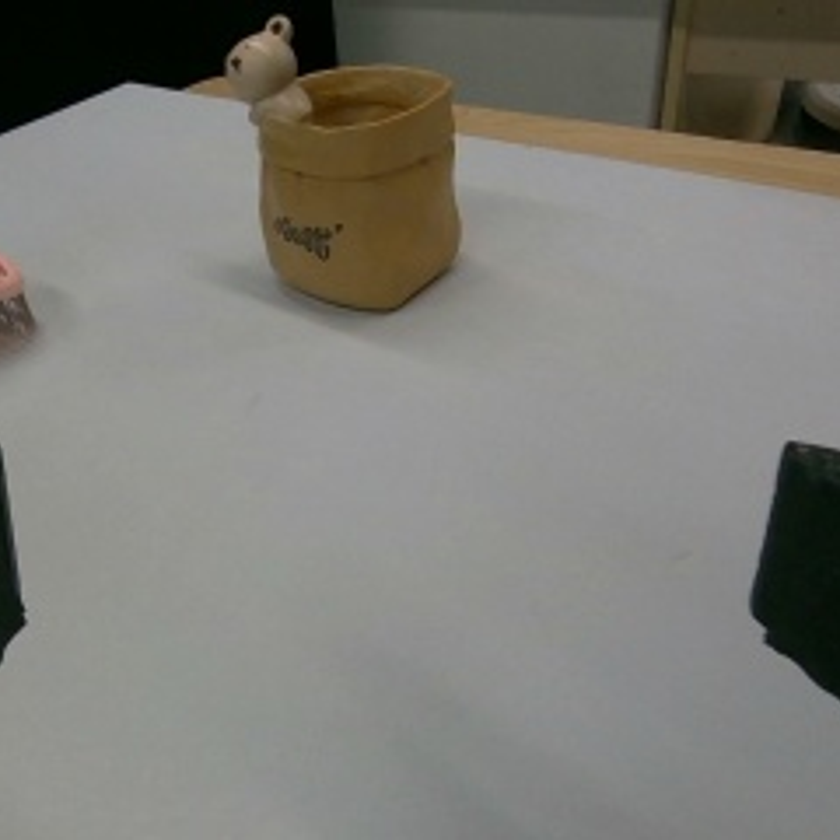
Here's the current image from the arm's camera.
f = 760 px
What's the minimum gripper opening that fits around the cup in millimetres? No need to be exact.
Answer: 77 millimeters
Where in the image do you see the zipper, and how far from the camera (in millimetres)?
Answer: not in the image
